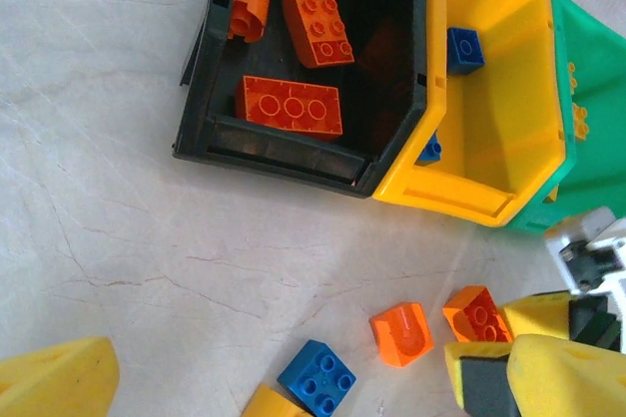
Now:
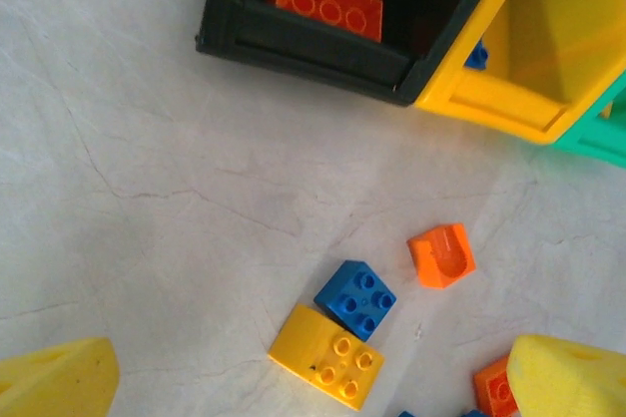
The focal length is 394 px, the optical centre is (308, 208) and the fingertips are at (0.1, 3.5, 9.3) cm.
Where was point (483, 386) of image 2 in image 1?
out of view
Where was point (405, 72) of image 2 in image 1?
[363, 169]
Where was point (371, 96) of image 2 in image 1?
[332, 190]
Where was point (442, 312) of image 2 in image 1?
[403, 389]
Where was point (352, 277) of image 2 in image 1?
[313, 359]
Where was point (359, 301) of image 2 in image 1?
[319, 382]
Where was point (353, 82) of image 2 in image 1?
[315, 179]
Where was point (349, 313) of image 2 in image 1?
[309, 395]
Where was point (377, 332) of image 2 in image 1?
[337, 413]
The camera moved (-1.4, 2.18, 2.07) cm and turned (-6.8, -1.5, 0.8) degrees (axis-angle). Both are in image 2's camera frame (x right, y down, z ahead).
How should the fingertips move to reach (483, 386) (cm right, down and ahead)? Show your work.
Match in image 1: out of view, so can't triangulate
Depth ≈ 25.7 cm
Right of the camera ≈ 11.6 cm
Down from the camera ≈ 11.8 cm
From the fingertips = (right, down, depth) - fingertips = (11.6, 11.8, 25.7) - (0.1, 3.5, 9.3) = (11.5, 8.3, 16.4) cm
Between the fingers? no
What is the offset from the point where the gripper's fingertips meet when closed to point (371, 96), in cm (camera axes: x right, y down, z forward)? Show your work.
Match in image 1: (332, 190)
Lens distortion: small
Corrected for the turn = (332, 190) rotated by (6.8, 1.5, -0.8) degrees = (342, 142)
Parallax in y = 142 - 96 = 46 px
Pixels from centre = 142 - 208 = -66 px
Depth = (focal length * move down - pixels from centre * move ahead) / parallax = (394 * 2.18 - (-66) * 2.07) / 46 = (858.92 - (-136.62)) / 46 = 995.54 / 46 = 21.6 cm
Right of the camera = (x - centre x) * depth / focal length = (371 - 308) * 21.6 / 394 = 3.5 cm
Down from the camera = (y - centre y) * depth / focal length = (96 - 208) * 21.6 / 394 = -6.1 cm
From the fingertips = (right, down, depth) - fingertips = (3.5, -6.1, 21.6) - (0.1, 3.5, 9.3) = (3.4, -9.6, 12.3) cm
Between the fingers? no
